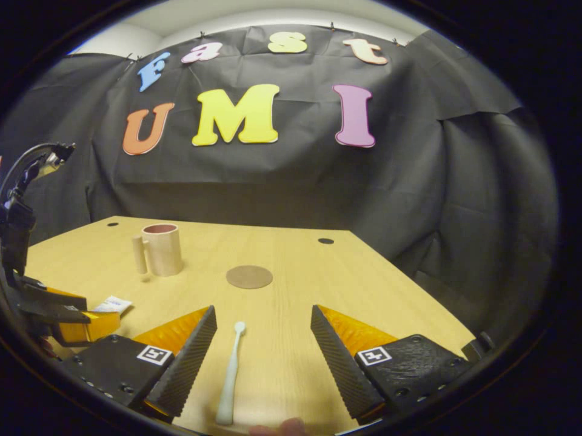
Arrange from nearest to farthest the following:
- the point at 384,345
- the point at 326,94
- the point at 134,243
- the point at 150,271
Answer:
the point at 384,345 < the point at 134,243 < the point at 150,271 < the point at 326,94

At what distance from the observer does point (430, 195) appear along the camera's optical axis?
64.7cm

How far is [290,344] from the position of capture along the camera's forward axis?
0.620 feet

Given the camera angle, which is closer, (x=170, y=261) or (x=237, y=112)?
(x=170, y=261)

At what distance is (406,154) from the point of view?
652mm

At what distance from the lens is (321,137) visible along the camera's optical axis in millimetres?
661

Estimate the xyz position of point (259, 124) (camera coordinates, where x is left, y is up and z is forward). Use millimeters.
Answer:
(115, 421, 678)

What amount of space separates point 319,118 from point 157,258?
0.726 m

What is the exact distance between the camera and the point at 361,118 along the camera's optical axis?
2.060 ft

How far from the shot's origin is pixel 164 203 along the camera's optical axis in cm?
71.2

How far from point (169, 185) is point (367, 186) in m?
0.809

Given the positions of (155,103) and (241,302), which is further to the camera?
(155,103)

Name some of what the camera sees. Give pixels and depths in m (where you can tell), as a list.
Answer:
- cup (162, 249): 0.292 m
- pale toothbrush (230, 373)

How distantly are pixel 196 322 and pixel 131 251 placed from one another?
44.5 centimetres

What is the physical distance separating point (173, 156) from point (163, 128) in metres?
0.204

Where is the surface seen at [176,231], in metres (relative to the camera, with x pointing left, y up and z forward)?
(0.217, -0.029, 0.322)

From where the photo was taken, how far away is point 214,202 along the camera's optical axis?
2.355 feet

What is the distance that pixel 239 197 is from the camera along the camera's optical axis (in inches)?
28.24
